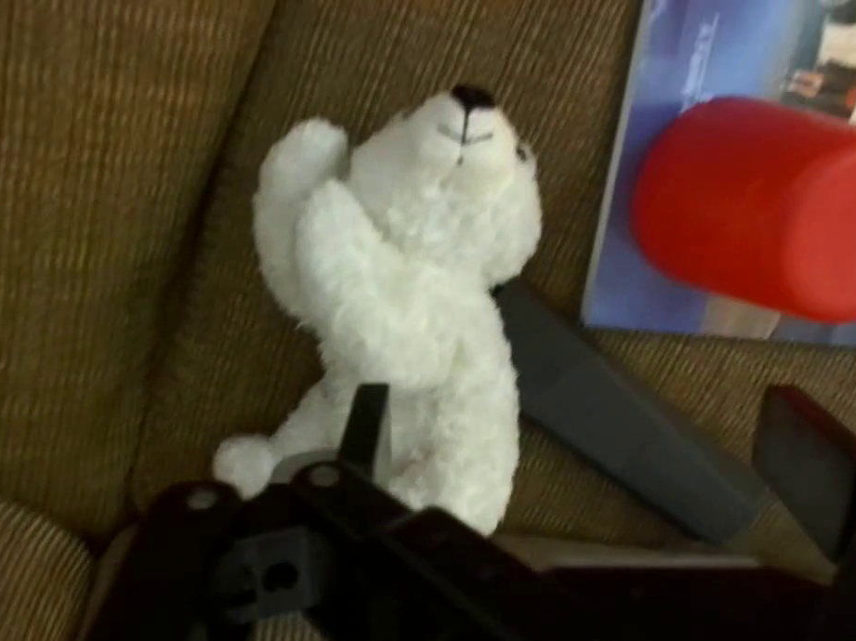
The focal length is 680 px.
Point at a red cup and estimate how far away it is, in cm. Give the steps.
Position in the image: (781, 208)
Edges: (763, 308), (814, 113)
Size in pixels = sqrt((814 - 763)^2 + (308 - 113)^2) = 202 px
True size: about 6.4 cm
Distance = focal length * true size / size in pixels = 680 * 6.4 / 202 = 21.5 cm
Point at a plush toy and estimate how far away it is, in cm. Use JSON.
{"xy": [417, 297], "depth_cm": 21.6}
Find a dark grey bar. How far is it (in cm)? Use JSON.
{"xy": [632, 418], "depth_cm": 29.5}
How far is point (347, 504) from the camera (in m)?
0.107
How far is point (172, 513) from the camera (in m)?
0.103
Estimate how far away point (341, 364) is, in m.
0.223
